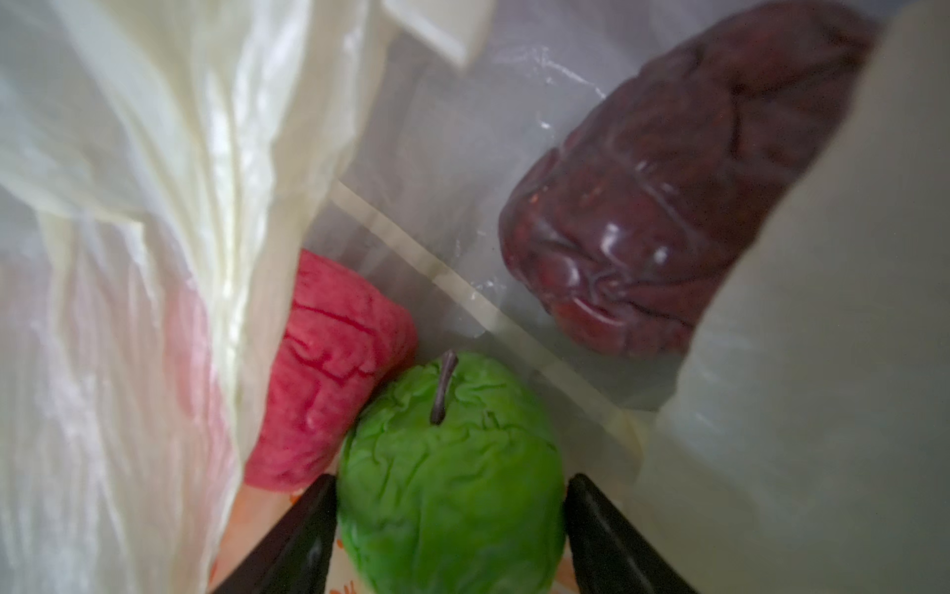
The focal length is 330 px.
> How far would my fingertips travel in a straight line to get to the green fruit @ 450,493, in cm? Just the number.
2
